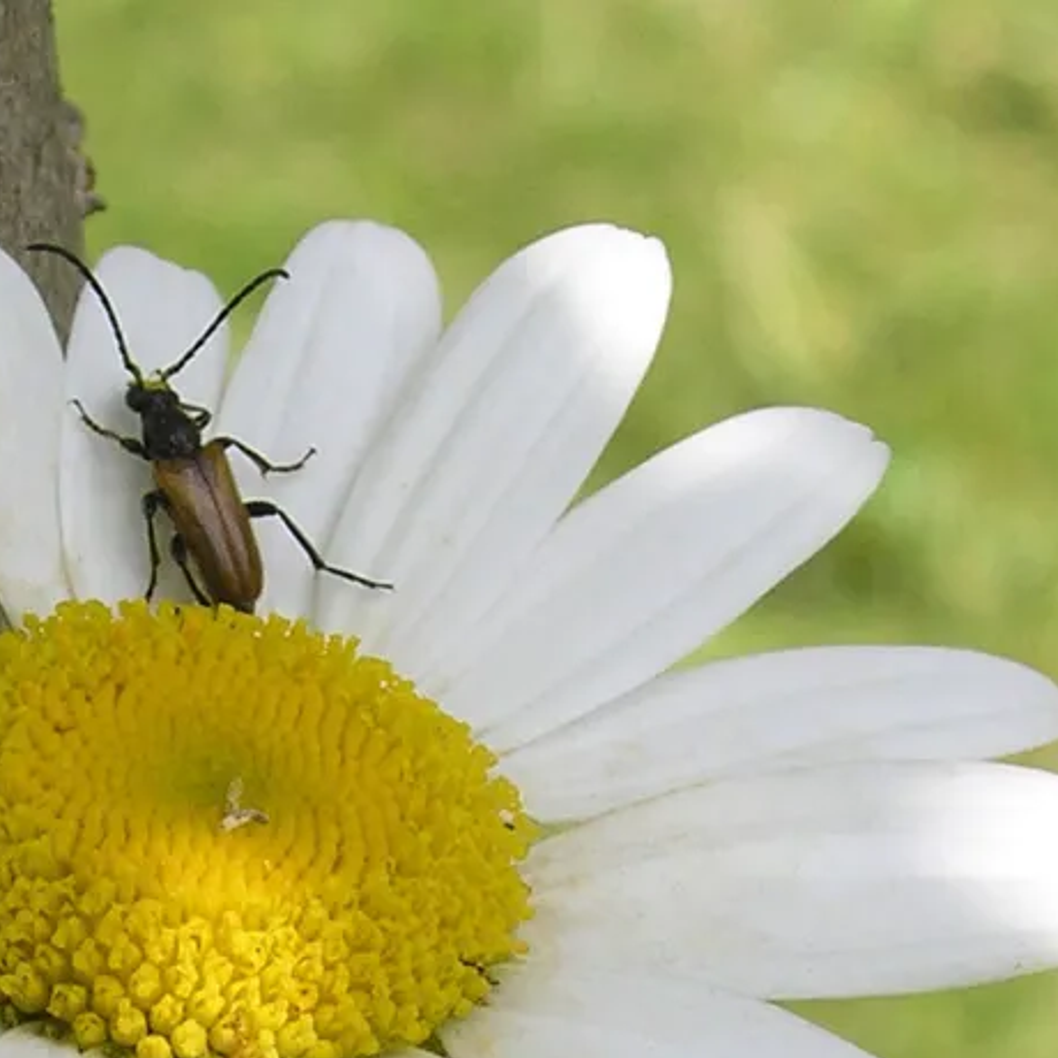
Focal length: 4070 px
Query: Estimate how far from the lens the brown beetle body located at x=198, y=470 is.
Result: About 10.8 centimeters
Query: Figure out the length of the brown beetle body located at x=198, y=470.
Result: About 1.1 centimeters
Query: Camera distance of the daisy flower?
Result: About 10.2 centimeters
